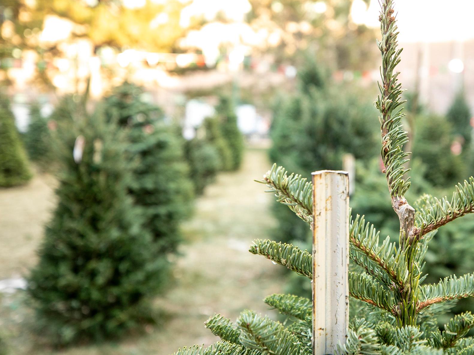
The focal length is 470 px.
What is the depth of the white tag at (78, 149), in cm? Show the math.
Edge pixels: (81, 135), (76, 163)
Physical size ≈ 25.3 cm
Apparent size = √((81 - 76)² + (163 - 135)²) = 28 px
Depth = focal length × physical size / apparent size = 470 × 25.3 / 28 = 424.7 cm
